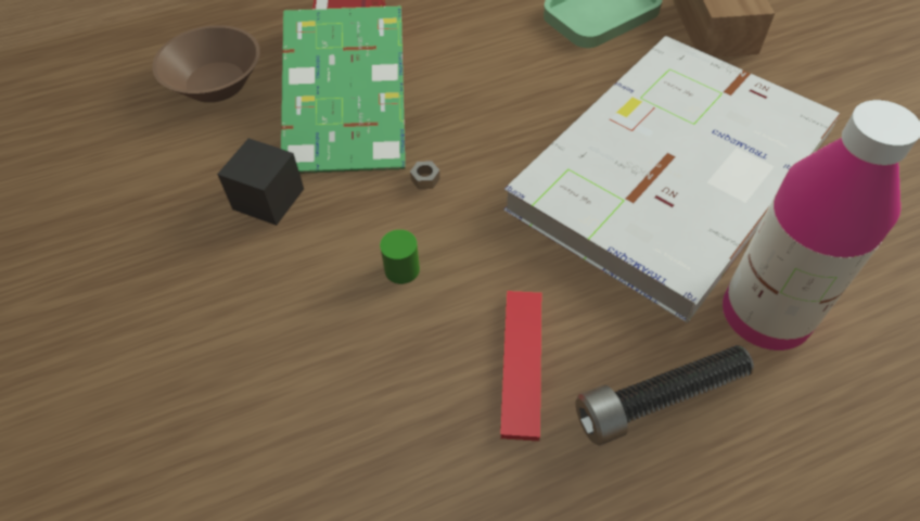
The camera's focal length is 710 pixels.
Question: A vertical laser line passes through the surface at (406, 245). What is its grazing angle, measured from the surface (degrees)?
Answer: approximately 90°

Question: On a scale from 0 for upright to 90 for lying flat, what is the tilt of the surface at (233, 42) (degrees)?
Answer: approximately 36°

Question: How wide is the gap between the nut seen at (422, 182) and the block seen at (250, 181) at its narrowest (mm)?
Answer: approximately 81 mm

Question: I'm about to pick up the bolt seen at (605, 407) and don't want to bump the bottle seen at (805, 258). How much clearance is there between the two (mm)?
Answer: approximately 20 mm

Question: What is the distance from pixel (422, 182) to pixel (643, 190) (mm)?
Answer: approximately 161 mm

